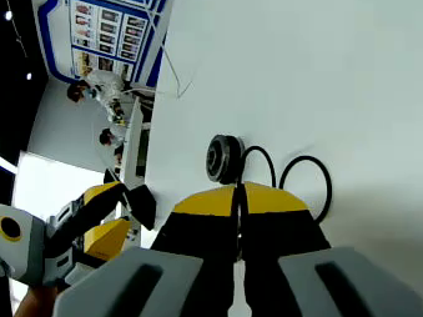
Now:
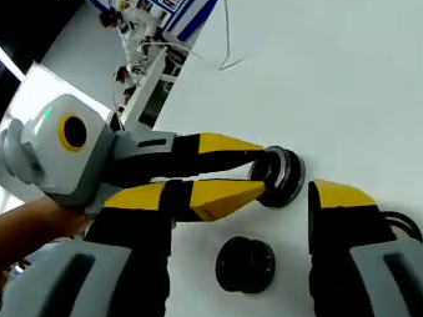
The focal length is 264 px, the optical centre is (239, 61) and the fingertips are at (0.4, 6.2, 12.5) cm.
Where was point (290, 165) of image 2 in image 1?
[229, 145]
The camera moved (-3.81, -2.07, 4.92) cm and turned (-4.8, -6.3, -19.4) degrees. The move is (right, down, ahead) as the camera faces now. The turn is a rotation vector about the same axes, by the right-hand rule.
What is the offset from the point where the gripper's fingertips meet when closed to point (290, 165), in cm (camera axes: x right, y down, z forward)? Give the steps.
Same point in image 1: (229, 145)
Lens distortion: too large to triangulate
Depth by eye ≈ 15.9 cm
Right of the camera ≈ 3.3 cm
Down from the camera ≈ 6.7 cm
Offset = (right, down, depth) - fingertips = (3.3, 6.7, 15.9) - (0.4, 6.2, 12.5) = (2.9, 0.5, 3.4) cm
If I closed now, would that point be between the fingertips? no
